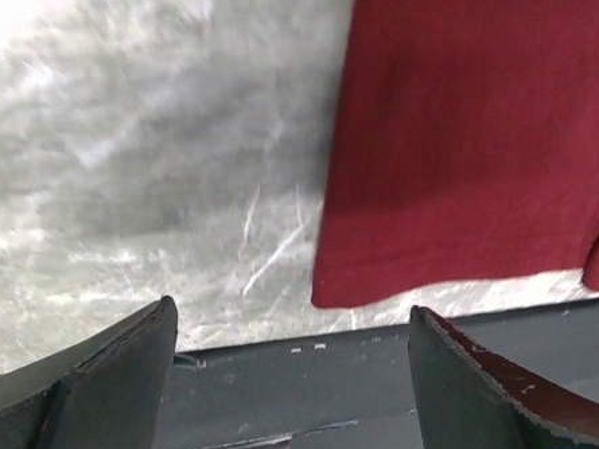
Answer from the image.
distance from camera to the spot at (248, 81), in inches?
about 5.9 in
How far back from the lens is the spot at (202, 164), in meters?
about 0.162 m
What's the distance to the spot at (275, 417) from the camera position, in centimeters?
about 25.4 cm
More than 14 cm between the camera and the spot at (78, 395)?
no
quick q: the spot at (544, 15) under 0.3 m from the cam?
yes
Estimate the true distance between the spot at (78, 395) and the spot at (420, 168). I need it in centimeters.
about 13.2 cm
